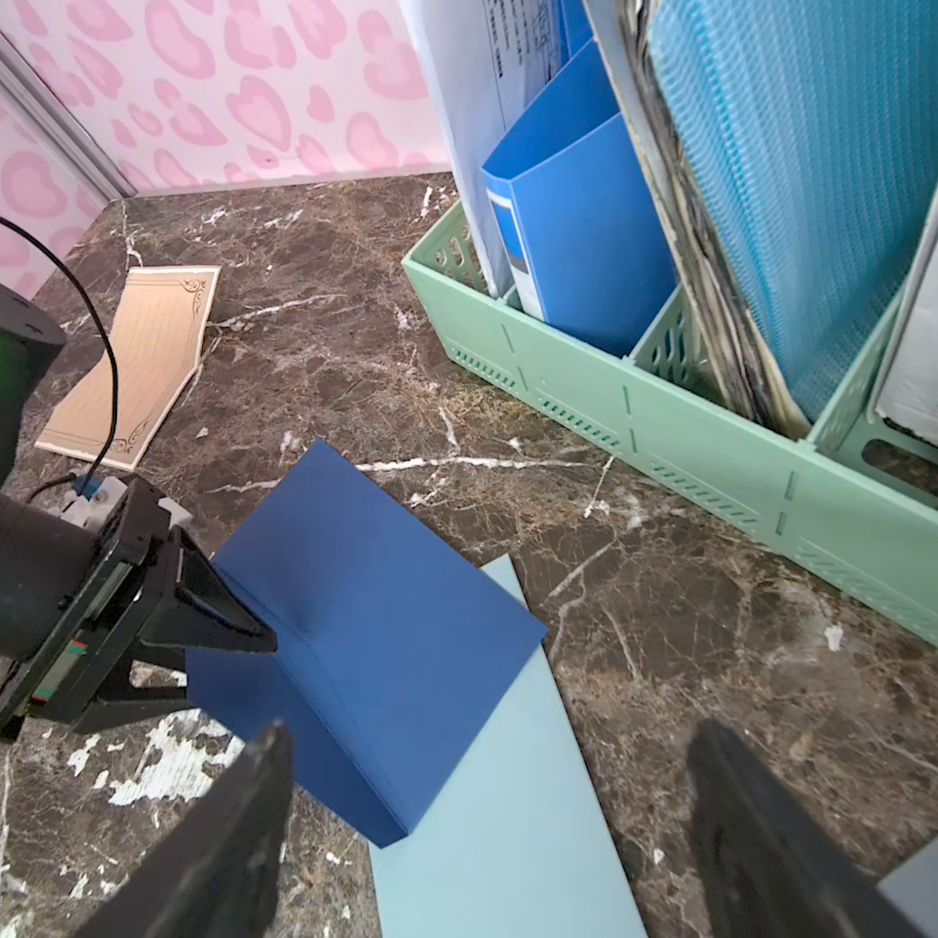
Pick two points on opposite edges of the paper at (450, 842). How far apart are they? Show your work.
Real span ≈ 11.1 cm
Opposite edges: (372, 871), (594, 791)
Apparent span = √((594 − 372)² + (871 − 791)²) = 236 px
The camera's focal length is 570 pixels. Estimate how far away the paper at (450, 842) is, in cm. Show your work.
Depth = focal length × real span / apparent span = 570 × 11.1 / 236 = 26.8 cm
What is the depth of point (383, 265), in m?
0.503
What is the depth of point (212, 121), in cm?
63.2
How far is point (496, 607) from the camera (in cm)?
31.4
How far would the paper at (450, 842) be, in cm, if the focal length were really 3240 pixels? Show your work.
Depth = focal length × real span / apparent span = 3240 × 11.1 / 236 = 152.4 cm
